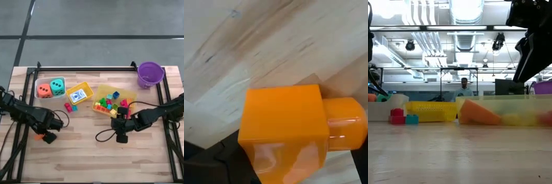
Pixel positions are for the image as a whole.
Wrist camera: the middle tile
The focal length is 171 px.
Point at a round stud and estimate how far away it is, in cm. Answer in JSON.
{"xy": [344, 123], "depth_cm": 7.6}
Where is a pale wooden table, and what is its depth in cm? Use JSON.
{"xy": [195, 42], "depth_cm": 7.3}
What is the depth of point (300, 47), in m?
0.074
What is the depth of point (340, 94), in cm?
9.3
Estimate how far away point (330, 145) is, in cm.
8.1
